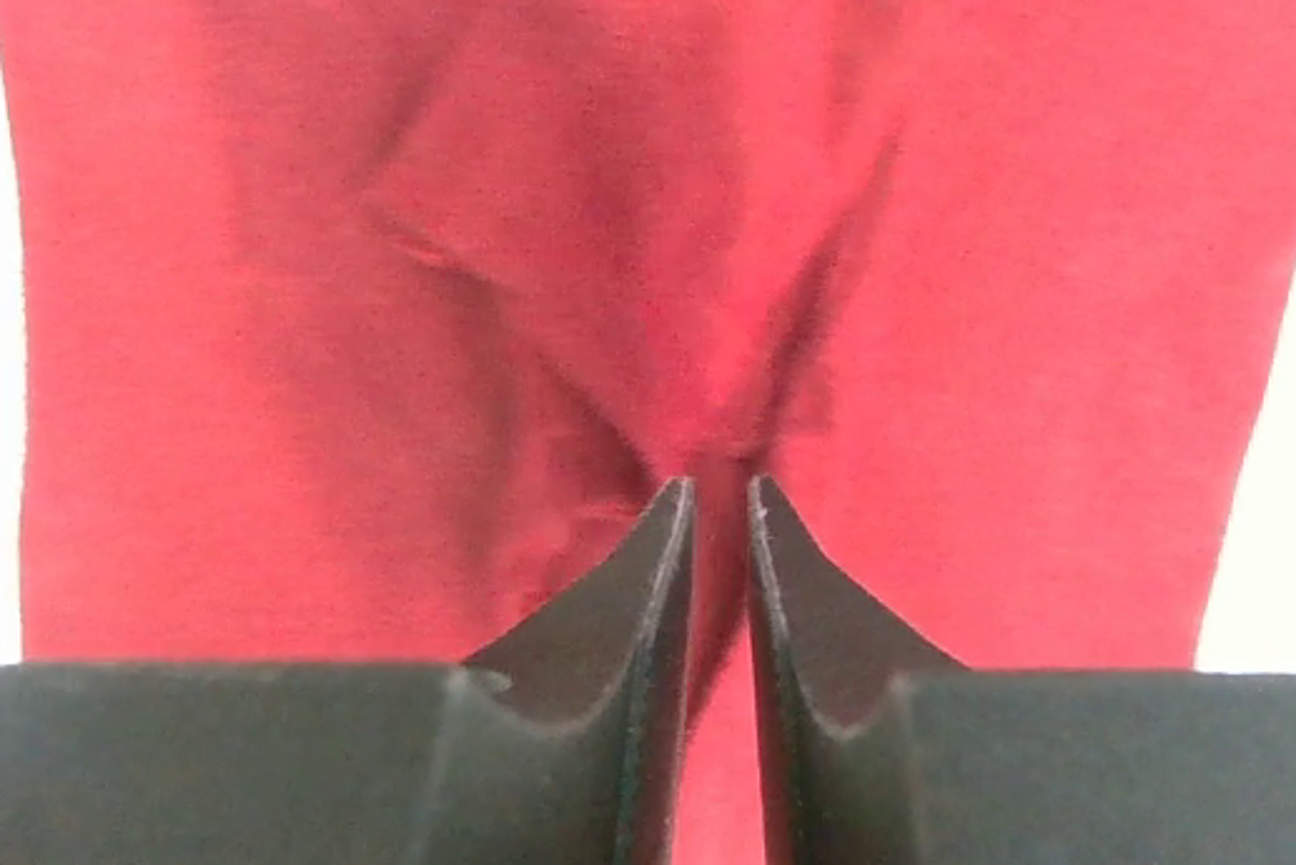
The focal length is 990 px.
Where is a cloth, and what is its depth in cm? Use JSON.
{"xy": [522, 141], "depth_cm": 16.9}
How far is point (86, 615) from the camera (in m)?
0.180
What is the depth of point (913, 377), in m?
0.196
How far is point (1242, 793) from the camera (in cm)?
3.1
